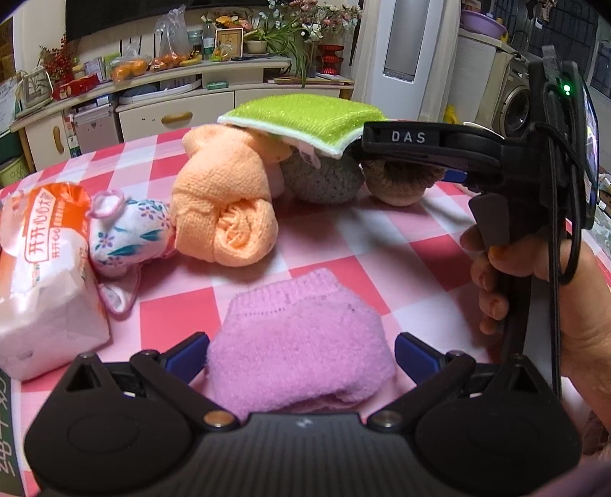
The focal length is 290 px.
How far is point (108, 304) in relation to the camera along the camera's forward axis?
0.466ft

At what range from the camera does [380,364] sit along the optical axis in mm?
111

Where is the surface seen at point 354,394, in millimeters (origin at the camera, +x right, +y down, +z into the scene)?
(20, 50, 105)

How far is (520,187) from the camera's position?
0.293 ft

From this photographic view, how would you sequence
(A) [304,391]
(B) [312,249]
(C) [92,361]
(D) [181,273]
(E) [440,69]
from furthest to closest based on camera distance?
(E) [440,69] → (B) [312,249] → (D) [181,273] → (A) [304,391] → (C) [92,361]

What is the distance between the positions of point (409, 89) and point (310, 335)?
4.813ft

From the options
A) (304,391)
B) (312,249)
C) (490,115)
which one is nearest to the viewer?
(304,391)

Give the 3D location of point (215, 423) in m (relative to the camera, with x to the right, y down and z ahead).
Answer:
(-0.020, 0.036, 0.057)

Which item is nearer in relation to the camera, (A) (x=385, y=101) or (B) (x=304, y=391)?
(B) (x=304, y=391)

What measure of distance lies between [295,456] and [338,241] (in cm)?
18.2

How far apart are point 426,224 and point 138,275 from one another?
0.242 m

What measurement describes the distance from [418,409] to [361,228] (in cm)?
18.3

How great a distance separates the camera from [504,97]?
3.755ft

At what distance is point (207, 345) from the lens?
126 mm

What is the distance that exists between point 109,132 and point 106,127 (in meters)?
0.026

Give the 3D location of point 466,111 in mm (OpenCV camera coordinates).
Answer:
(1010, -972, 1373)

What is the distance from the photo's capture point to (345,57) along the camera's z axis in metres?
1.232

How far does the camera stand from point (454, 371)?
77mm

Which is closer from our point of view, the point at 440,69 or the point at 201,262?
the point at 201,262

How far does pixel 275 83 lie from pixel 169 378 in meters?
1.328

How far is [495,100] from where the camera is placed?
1.173 metres

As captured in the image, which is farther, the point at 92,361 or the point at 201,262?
the point at 201,262

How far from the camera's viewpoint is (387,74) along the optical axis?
112.5cm
